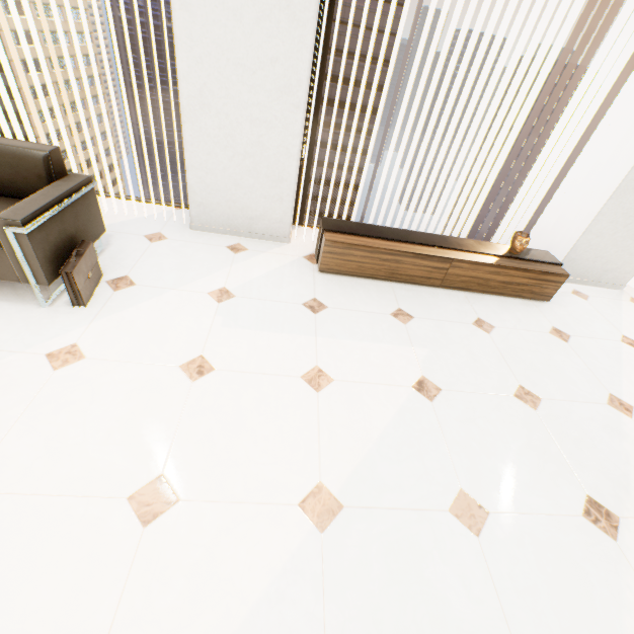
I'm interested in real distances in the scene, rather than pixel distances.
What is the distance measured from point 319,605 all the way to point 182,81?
333 centimetres

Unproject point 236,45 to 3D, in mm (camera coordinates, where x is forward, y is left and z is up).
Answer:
(2347, 585, 1975)

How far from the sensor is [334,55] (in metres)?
46.7

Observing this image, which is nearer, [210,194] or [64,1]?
[210,194]

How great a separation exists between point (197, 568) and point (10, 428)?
1.13 metres

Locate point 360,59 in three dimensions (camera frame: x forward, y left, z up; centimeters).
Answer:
(4700, -625, 3749)

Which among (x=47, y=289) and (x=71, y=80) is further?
(x=71, y=80)

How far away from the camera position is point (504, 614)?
133 cm

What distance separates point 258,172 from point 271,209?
350 millimetres

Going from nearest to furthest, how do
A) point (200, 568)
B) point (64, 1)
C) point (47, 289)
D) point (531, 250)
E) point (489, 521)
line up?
point (200, 568)
point (489, 521)
point (47, 289)
point (531, 250)
point (64, 1)

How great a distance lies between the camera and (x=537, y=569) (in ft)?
4.84

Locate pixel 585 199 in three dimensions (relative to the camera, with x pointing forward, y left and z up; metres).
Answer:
(3.39, -2.81, 1.23)

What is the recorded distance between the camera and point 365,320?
8.62 feet

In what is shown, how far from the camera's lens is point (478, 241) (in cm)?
331

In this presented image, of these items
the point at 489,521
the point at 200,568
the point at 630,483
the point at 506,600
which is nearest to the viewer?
the point at 200,568

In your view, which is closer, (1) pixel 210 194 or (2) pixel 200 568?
(2) pixel 200 568

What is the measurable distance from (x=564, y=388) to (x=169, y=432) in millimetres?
2706

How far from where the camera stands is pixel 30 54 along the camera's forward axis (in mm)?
51261

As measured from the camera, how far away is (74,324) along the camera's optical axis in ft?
6.88

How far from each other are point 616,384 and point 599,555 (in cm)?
153

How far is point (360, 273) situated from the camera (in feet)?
10.0

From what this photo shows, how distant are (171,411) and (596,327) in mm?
3773

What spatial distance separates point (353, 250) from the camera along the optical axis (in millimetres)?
2891
